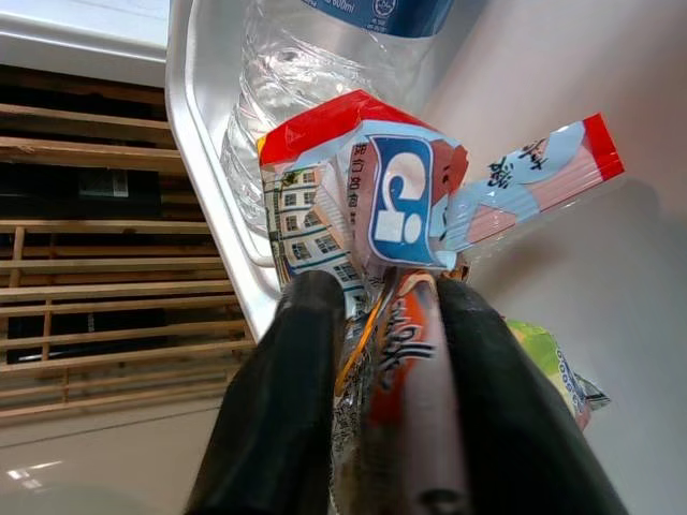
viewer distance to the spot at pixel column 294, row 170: 11 centimetres
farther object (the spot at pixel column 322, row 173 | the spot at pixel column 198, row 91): The spot at pixel column 198, row 91
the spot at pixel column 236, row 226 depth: 20 centimetres
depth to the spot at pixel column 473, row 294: 9 centimetres
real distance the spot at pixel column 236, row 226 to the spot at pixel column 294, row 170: 10 centimetres
